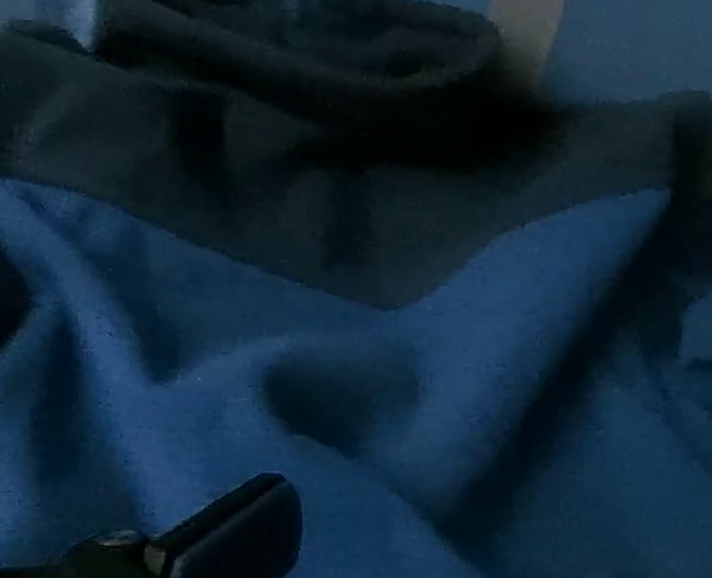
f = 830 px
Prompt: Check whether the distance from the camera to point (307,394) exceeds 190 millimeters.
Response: yes

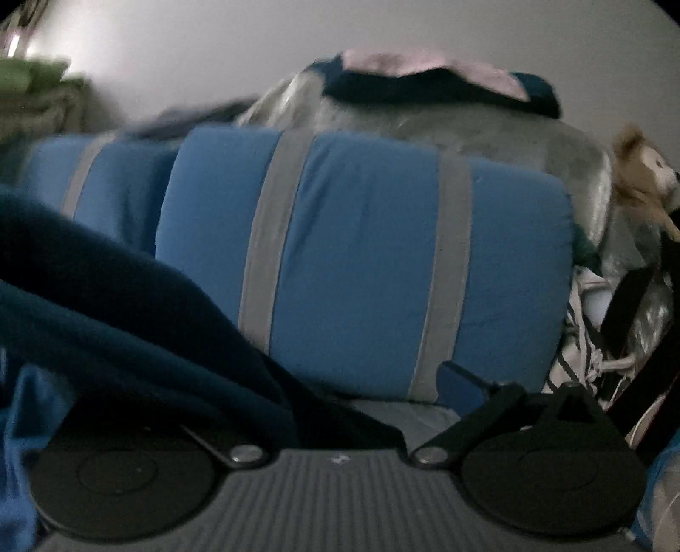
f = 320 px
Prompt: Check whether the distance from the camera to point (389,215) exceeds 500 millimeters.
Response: no

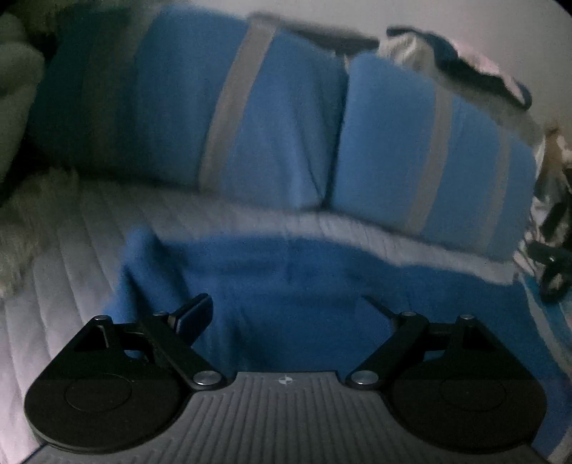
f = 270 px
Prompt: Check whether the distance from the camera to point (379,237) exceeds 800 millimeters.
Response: no

